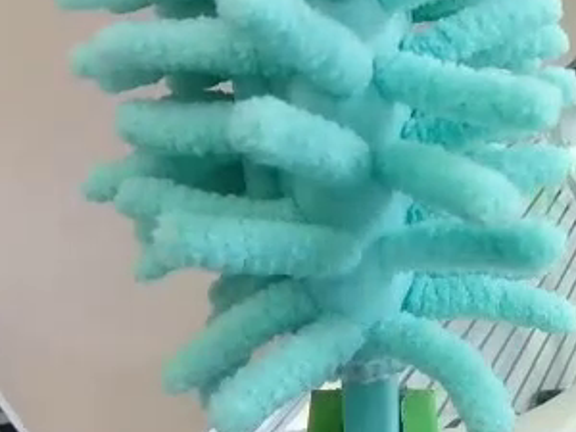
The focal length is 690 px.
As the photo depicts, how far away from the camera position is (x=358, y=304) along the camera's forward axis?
0.10 metres

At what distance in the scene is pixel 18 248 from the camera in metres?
0.34

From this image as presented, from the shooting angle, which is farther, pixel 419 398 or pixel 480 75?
pixel 419 398

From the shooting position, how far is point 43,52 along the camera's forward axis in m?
0.38

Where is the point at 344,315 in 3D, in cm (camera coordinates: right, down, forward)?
(0.8, 1.5, 10.0)

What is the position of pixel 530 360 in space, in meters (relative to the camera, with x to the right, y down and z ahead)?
(0.314, 0.186, 0.846)

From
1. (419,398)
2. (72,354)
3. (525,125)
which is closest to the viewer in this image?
(525,125)

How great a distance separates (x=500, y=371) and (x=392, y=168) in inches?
30.51

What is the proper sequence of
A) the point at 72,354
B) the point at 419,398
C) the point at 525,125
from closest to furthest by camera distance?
the point at 525,125, the point at 419,398, the point at 72,354

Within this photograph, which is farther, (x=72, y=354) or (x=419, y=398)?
(x=72, y=354)

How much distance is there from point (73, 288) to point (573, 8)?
34.95 inches

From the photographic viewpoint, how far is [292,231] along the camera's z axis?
92 millimetres

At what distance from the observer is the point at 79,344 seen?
343 millimetres

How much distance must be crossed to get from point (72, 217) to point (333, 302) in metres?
0.29

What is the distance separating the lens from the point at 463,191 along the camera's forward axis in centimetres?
8.4

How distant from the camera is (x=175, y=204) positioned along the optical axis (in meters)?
0.10

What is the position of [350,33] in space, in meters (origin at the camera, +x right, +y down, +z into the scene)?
(0.008, -0.023, 0.086)

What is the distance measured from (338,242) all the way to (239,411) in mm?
27

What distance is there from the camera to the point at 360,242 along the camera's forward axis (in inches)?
3.71

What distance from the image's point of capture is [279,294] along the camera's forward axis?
100 millimetres

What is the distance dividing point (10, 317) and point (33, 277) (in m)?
0.03

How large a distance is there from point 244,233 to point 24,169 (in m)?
0.29

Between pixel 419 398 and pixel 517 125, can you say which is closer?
pixel 517 125
